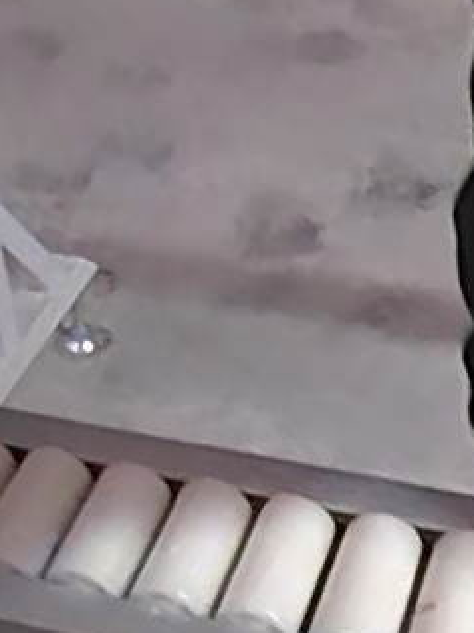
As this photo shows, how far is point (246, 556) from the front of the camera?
0.246 m

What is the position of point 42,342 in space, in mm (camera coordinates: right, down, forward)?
(-265, 37, 1740)

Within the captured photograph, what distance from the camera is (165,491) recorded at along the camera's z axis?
0.261 meters

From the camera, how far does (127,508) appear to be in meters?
0.258

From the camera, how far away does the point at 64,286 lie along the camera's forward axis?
1791mm

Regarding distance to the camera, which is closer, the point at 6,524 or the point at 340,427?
the point at 6,524

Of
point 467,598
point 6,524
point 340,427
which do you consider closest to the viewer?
point 467,598

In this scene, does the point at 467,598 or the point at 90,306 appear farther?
the point at 90,306

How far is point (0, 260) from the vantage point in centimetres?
158.4

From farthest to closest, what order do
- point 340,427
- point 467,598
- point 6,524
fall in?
point 340,427 > point 6,524 > point 467,598

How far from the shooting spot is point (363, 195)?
2314mm

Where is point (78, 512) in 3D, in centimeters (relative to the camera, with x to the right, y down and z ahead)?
(-3.3, 4.1, 25.9)

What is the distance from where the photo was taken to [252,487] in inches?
10.21

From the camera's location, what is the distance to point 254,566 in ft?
0.800

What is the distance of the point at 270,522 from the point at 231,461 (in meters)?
0.022

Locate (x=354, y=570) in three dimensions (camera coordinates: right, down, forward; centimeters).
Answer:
(2.3, 4.9, 24.1)

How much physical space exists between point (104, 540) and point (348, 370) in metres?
1.737

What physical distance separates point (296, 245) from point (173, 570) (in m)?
1.976

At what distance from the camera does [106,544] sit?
0.825 ft

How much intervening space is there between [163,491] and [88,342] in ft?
5.470

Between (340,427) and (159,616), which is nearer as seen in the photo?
(159,616)

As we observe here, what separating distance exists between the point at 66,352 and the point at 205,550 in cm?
162.8
